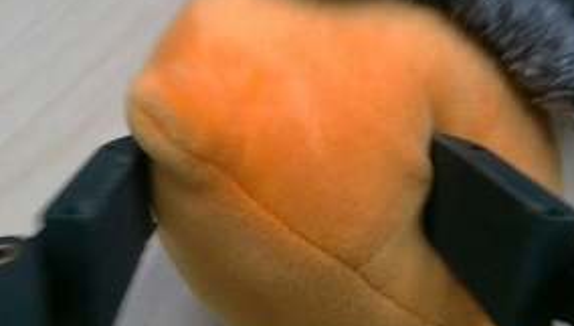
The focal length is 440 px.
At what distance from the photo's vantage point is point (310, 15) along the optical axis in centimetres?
9.1

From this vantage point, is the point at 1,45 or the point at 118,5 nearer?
the point at 1,45

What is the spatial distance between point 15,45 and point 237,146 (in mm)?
252

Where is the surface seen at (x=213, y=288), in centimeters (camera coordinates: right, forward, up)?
(-1.5, 8.9, -2.5)

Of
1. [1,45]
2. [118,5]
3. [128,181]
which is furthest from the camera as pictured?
[118,5]

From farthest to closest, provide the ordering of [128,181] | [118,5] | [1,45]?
[118,5], [1,45], [128,181]

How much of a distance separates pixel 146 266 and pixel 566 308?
0.14 meters

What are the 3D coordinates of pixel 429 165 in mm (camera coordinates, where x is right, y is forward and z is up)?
(28, 89, 0)

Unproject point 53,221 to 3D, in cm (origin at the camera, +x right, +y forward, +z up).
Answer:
(-3.4, 6.1, -0.9)

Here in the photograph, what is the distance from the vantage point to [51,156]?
201mm

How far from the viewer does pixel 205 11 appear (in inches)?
3.53

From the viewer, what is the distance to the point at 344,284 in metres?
0.08

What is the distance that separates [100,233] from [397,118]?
2.20 inches

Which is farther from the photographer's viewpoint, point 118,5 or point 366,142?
point 118,5

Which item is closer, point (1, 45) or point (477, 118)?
point (477, 118)

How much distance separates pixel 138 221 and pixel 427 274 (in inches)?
2.23

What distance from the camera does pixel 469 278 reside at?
0.269ft

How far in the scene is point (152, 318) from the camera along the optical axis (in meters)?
0.15

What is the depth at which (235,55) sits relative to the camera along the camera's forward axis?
8.3cm

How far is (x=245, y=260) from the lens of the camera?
0.08 m

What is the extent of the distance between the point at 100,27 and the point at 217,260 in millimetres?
238

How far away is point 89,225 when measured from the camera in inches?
2.42

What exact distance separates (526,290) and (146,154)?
0.225 ft
